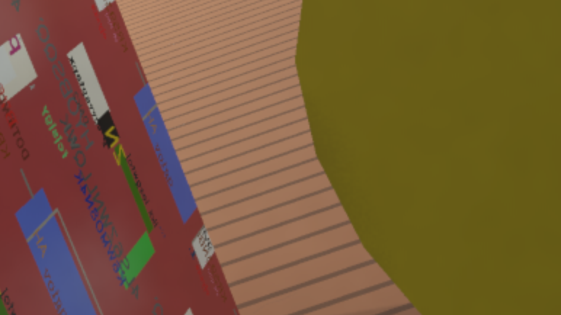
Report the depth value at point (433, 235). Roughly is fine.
25 cm
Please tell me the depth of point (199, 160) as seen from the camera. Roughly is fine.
78 cm
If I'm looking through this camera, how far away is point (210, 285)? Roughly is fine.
52 cm
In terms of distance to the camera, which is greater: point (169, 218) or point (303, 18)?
Point (169, 218)
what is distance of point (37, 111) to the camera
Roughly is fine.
43 cm
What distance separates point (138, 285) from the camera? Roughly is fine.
47 cm
